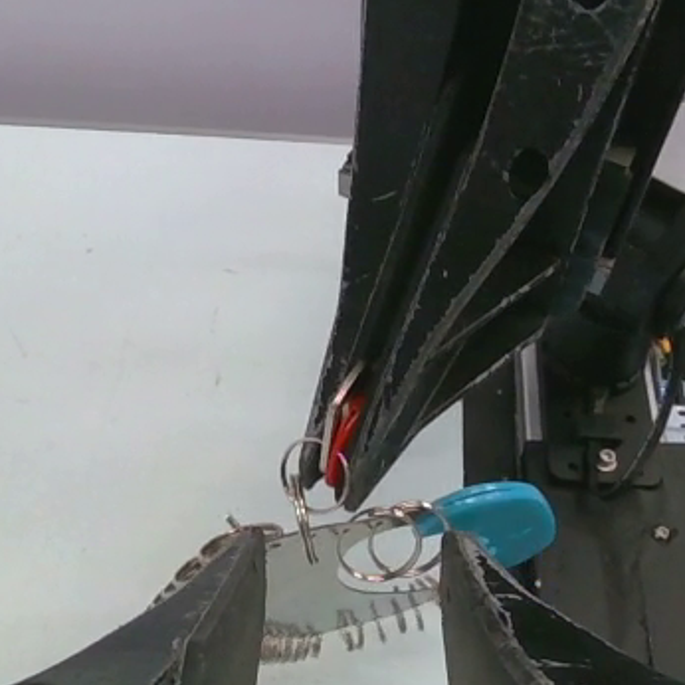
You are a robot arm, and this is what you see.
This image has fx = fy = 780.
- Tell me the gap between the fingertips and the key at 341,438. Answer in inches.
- around 1.3 inches
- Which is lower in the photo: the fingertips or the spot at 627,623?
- the spot at 627,623
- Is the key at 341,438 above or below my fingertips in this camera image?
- above
